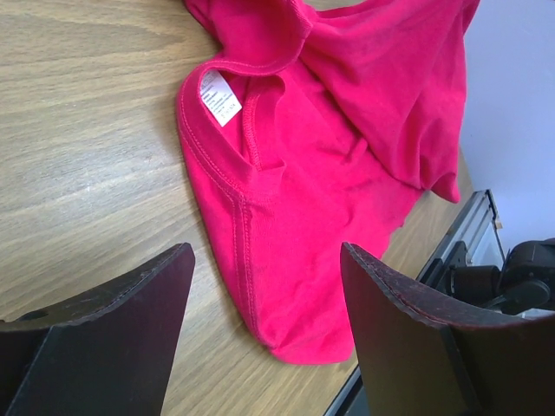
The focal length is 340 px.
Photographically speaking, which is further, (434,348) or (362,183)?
(362,183)

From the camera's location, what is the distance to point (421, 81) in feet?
1.167

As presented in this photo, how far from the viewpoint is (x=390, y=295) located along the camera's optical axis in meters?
0.087

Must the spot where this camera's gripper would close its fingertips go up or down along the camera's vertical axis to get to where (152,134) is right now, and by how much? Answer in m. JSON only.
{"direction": "up", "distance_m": 0.065}

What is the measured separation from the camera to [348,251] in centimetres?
13.3

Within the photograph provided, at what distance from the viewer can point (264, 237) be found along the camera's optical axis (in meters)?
0.253

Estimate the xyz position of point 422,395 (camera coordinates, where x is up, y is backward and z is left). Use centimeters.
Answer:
(-3.8, -6.9, -2.9)

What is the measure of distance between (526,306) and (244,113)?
1.317ft

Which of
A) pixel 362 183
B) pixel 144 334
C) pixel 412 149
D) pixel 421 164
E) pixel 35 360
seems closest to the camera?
pixel 35 360

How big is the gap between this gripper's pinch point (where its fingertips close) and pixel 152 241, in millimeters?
88

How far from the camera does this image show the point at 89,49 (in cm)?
19.4

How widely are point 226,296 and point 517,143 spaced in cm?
67.2

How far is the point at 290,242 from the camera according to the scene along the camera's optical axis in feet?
0.905

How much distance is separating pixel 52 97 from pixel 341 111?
0.829ft

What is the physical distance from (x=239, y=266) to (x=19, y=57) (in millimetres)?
164

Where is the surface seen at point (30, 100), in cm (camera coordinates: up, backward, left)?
(5.7, -16.9, 12.6)

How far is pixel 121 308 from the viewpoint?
0.083 metres

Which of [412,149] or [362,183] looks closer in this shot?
[362,183]

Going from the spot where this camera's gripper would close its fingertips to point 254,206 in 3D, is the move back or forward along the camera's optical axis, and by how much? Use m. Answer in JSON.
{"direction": "forward", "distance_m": 0.082}

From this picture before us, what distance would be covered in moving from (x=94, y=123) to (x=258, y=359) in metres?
0.188

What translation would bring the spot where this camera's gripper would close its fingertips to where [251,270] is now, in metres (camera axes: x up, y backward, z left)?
(-0.022, -0.075, 0.013)

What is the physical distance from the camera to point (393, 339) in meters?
0.082

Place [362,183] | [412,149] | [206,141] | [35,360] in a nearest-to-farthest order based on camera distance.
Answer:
[35,360] < [206,141] < [362,183] < [412,149]

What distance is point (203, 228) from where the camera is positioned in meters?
0.228

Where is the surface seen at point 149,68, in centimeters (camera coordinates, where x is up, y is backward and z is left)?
(9.4, -21.8, 8.5)

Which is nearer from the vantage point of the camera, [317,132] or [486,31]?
[317,132]

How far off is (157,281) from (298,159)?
0.688 feet
